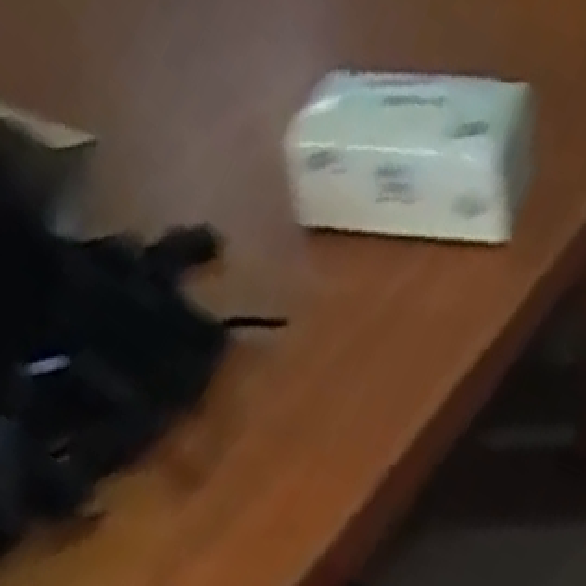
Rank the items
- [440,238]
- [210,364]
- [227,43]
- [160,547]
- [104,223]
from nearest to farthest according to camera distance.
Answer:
[160,547]
[210,364]
[440,238]
[227,43]
[104,223]

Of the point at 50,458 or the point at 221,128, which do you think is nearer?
the point at 50,458

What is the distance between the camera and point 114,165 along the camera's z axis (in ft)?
4.588

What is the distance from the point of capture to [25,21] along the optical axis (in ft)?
4.408

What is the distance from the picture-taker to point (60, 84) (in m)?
1.375

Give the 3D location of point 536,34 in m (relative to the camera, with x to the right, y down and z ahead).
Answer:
(0.228, -0.243, 0.996)

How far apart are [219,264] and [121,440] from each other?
16.5 centimetres

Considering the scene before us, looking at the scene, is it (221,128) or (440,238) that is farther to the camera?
(221,128)

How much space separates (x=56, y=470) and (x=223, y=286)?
0.186 meters

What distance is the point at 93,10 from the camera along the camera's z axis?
1293 mm

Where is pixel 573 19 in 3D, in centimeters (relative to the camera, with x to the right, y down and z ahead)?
(25.1, -24.5, 94.9)

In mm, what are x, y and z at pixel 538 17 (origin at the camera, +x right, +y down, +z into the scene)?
(227, -255, 982)

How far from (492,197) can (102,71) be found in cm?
82.6

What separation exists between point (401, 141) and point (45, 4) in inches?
32.28

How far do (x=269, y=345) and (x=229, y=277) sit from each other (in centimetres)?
8.7

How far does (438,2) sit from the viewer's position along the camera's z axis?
109.0cm

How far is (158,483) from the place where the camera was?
543mm

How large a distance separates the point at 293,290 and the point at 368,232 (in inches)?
2.34

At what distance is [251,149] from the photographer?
1325mm

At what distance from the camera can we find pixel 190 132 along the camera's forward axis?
4.397 ft

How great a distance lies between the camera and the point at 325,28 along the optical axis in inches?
47.08

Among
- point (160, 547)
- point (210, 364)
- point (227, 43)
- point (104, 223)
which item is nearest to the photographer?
point (160, 547)

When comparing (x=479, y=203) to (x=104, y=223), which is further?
(x=104, y=223)
